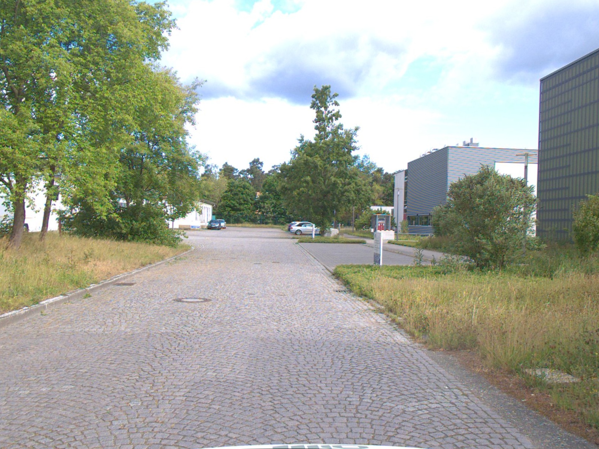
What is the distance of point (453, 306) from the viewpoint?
9.11 meters

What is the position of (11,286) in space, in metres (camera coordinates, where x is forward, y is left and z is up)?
(11.19, 5.38, -1.11)

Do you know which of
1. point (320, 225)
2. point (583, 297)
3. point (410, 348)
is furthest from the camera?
point (320, 225)

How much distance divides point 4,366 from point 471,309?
633 cm

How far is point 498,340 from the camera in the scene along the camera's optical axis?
6.93 metres

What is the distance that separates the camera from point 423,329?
8890 mm

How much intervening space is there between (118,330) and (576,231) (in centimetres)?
1239

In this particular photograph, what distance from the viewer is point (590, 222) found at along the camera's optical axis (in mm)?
15780

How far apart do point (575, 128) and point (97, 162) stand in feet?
87.4

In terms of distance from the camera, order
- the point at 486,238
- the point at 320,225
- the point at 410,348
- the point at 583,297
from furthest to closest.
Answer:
the point at 320,225
the point at 486,238
the point at 583,297
the point at 410,348

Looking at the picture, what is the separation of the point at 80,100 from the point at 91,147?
143 cm

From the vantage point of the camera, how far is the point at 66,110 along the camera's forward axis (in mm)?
18313

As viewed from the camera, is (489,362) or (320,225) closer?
(489,362)

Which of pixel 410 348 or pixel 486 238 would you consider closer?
pixel 410 348

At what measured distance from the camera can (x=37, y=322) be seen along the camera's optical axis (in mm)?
9494

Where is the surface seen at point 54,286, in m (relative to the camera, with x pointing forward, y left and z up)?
(11.88, 4.84, -1.18)

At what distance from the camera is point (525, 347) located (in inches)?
261

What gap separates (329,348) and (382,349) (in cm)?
66

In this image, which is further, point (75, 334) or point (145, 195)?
point (145, 195)

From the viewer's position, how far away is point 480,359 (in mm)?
6944

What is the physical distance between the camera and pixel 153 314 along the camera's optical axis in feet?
33.9

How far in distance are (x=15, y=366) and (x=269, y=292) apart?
7946 millimetres

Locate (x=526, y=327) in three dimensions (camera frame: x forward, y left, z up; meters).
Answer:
(7.74, -2.88, -1.24)
